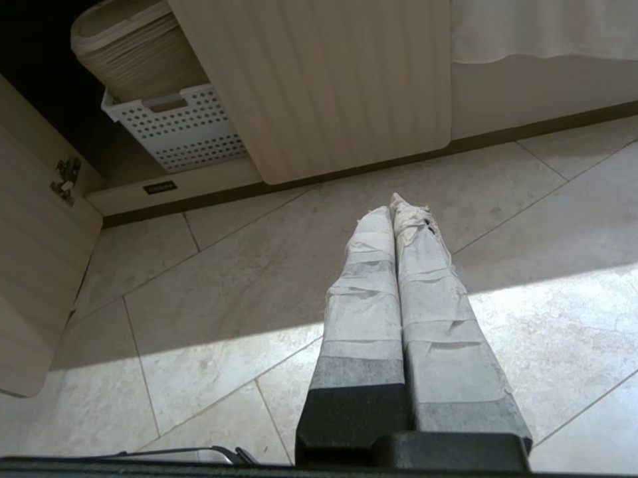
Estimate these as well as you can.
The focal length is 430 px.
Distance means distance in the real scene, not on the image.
Between point (125, 317) and point (543, 33), how far is it?
~95.6 cm
need distance point (173, 345) to point (361, 177)
Straight line: 52.6 cm.
Camera-to-point (361, 177) range?
The depth is 96.7 cm.
